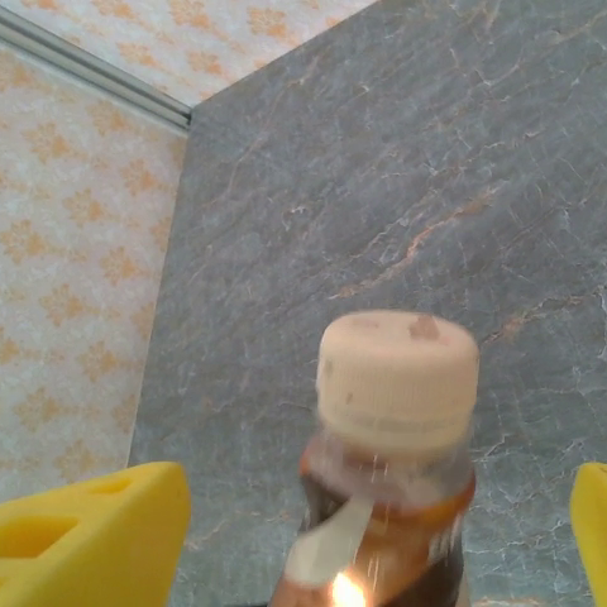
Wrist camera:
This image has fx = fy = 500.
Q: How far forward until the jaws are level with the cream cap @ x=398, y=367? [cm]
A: 0.5 centimeters.
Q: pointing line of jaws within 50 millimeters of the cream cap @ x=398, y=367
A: Yes.
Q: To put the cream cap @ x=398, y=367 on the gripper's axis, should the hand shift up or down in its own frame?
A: Up.
